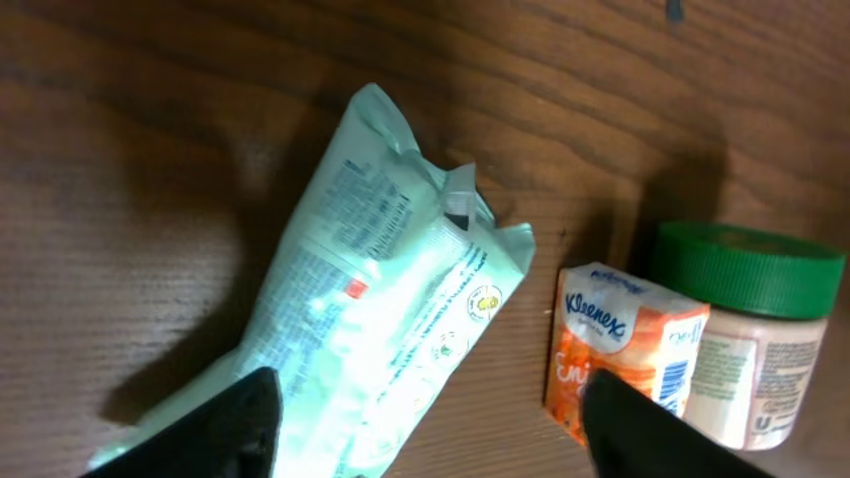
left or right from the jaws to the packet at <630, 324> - right
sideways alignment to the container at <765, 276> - right: 12.7 centimetres
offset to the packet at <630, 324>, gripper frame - right: 7.3 centimetres, down: 2.4 centimetres, forward: 5.5 centimetres
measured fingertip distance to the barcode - 10.7 centimetres
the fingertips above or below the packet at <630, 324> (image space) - below
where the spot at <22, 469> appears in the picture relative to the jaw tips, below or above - below
